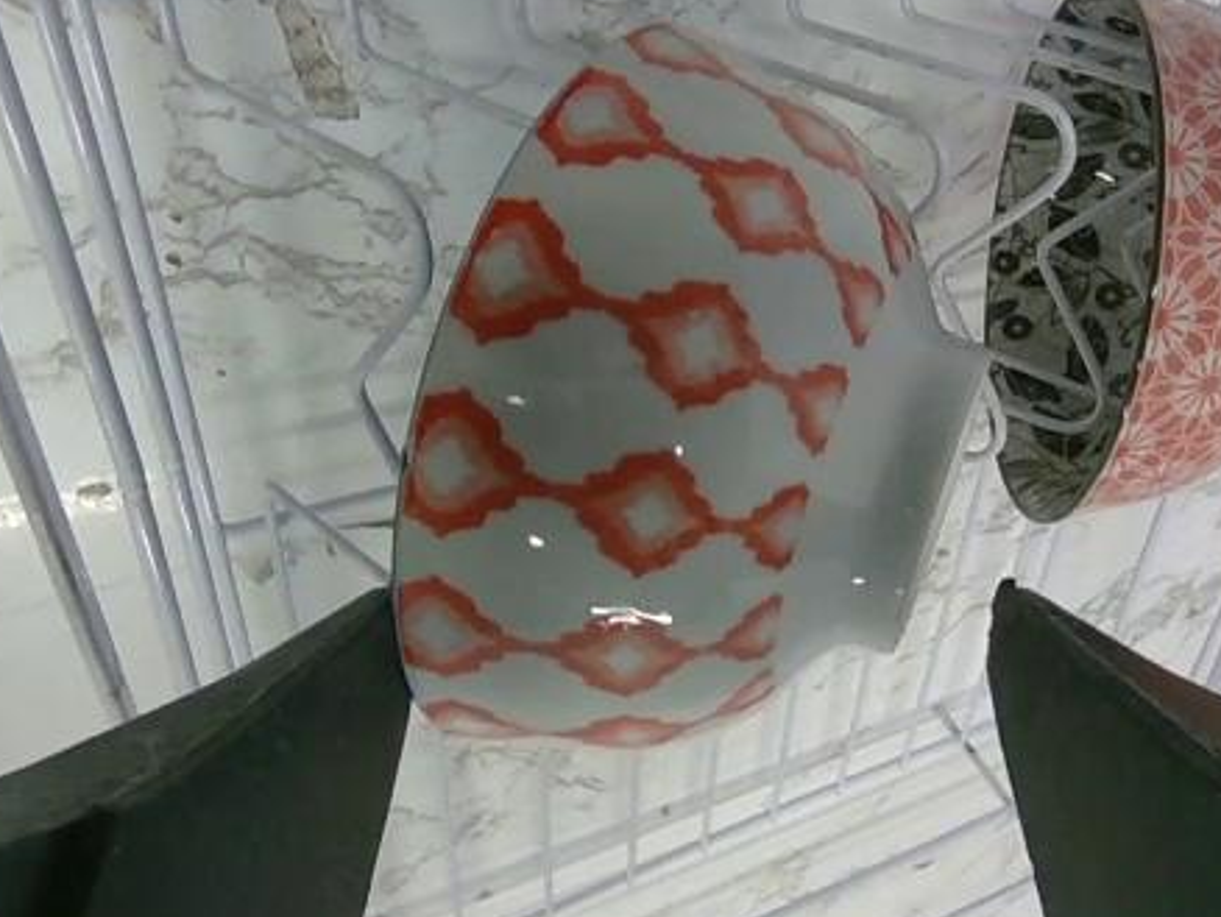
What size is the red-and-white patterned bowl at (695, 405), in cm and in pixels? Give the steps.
Physical size ~ 9.0 cm
Edges: (587, 739), (790, 96)
Apparent size = sqrt((790 - 587)**2 + (739 - 96)**2) = 674 px
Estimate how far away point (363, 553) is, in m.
0.277
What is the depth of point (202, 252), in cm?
22.2
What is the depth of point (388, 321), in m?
0.250
